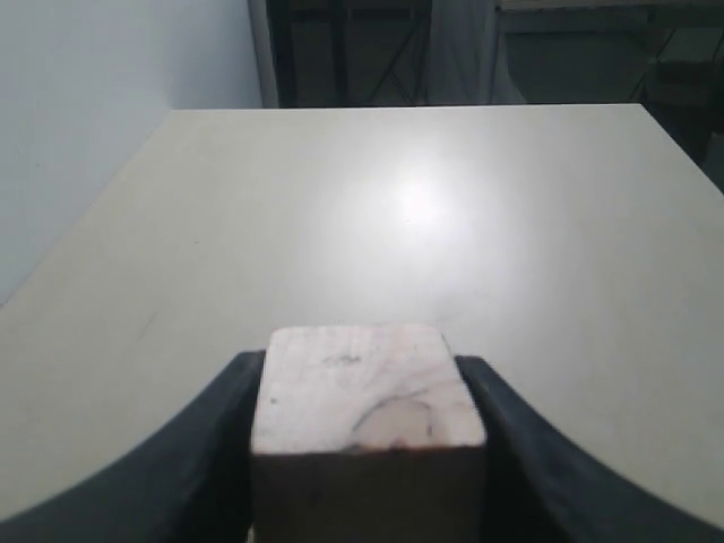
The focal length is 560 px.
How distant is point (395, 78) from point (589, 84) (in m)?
0.817

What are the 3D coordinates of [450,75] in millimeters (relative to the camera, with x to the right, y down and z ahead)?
(364, -682, 2226)

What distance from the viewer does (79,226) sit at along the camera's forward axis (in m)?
0.597

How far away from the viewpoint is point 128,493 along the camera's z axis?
6.7 centimetres

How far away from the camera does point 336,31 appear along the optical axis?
2341 millimetres

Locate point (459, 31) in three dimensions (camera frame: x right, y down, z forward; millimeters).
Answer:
(377, -810, 2108)

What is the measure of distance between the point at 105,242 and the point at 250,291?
7.08 inches

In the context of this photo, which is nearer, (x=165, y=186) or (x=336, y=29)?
(x=165, y=186)

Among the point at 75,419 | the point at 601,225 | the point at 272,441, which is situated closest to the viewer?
the point at 272,441

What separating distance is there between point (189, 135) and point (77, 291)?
1.104 ft

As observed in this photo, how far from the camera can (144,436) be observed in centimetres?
38.0

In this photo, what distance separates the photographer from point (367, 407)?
93 millimetres

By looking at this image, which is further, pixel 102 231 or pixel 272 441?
pixel 102 231

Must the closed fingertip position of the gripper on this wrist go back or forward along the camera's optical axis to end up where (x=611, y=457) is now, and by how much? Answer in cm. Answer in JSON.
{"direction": "forward", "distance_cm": 23.7}

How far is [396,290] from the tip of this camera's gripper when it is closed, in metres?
0.377

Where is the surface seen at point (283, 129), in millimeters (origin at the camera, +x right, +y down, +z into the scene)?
(-108, -165, 787)

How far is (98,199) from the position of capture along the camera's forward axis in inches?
25.27

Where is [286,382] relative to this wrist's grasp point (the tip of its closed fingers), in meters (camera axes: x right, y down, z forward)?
(-0.015, -0.007, -0.019)

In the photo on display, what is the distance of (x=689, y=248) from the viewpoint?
0.533m

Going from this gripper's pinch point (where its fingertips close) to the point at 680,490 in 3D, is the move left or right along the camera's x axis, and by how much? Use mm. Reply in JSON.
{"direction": "right", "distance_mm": 191}

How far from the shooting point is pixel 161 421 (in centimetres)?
38.9

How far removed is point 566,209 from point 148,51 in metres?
0.580

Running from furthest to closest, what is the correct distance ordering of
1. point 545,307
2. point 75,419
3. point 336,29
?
point 336,29 > point 545,307 > point 75,419

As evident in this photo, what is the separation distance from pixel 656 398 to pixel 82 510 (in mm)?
414

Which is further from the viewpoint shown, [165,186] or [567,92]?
[567,92]

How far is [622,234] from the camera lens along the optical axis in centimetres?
55.4

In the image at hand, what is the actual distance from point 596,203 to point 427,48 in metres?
1.853
